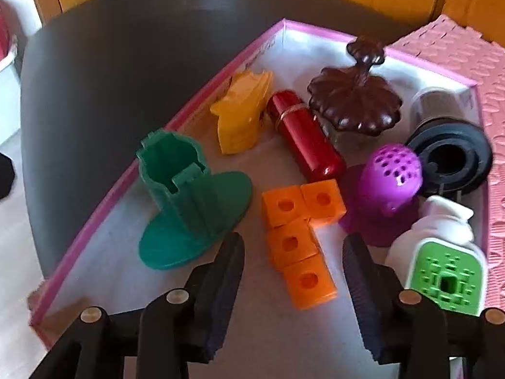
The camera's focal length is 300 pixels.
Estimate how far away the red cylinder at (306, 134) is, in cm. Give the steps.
Actual size: about 2.3 cm
Endpoints: (288, 146), (320, 126)
Size in pixels = sqrt((320 - 288)^2 + (146 - 126)^2) = 38 px
Depth = focal length * actual size / size in pixels = 300 * 2.3 / 38 = 18.2 cm
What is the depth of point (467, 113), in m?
0.197
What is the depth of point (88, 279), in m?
0.127
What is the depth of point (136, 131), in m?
0.240
